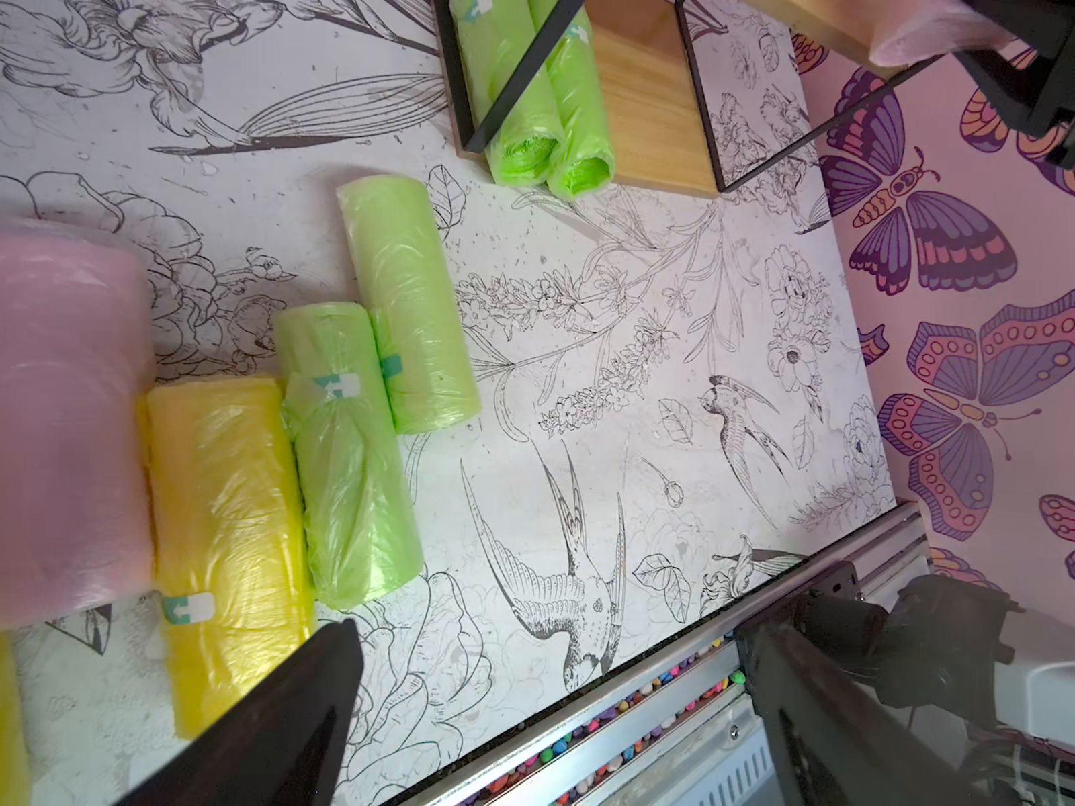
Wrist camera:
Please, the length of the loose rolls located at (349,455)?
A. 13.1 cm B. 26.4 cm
A. 13.1 cm
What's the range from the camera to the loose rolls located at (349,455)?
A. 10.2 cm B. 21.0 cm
B. 21.0 cm
